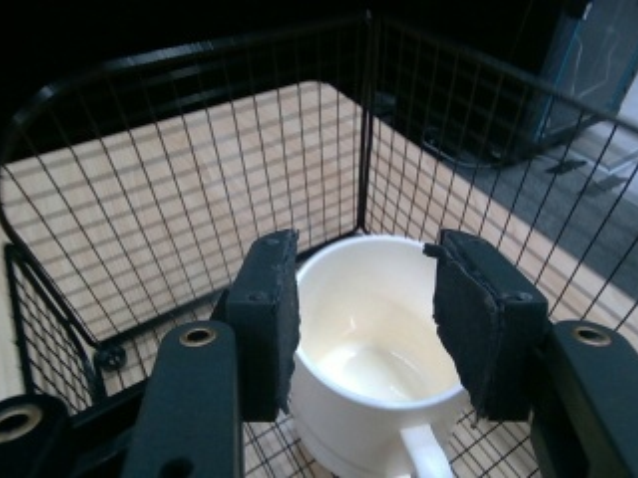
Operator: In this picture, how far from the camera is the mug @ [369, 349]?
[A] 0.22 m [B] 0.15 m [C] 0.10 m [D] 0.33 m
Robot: A
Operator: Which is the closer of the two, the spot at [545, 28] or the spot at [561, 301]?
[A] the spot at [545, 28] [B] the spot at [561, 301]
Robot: B
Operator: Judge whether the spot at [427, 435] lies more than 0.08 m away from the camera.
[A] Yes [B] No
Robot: A
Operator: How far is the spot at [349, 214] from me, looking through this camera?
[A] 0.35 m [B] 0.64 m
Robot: A
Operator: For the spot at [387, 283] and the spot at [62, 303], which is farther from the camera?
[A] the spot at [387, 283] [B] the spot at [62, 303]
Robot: B
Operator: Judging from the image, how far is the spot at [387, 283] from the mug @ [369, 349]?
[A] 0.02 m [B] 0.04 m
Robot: B
